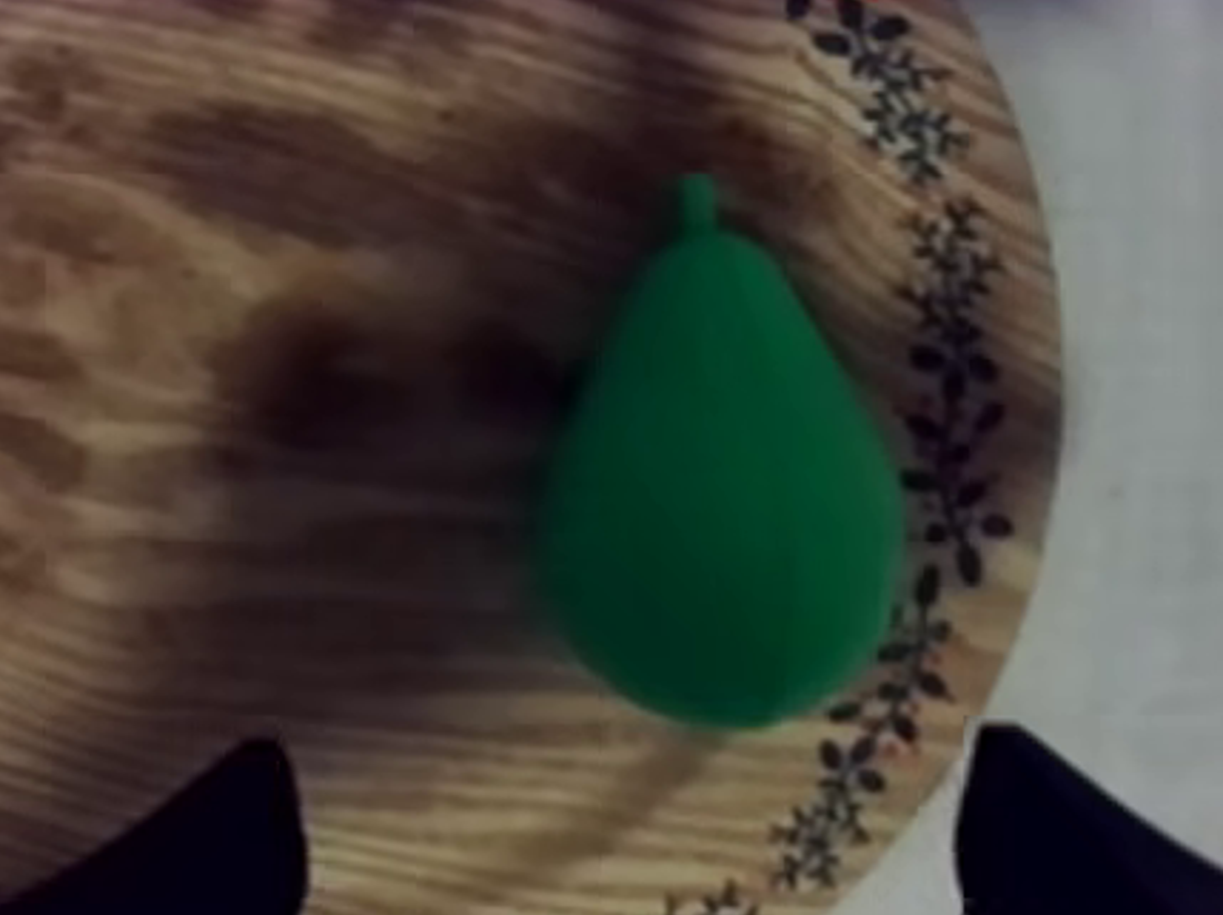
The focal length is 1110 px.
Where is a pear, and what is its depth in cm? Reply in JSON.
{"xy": [714, 500], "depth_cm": 16.6}
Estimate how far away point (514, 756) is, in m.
0.22
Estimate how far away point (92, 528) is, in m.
0.20
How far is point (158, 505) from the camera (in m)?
0.20
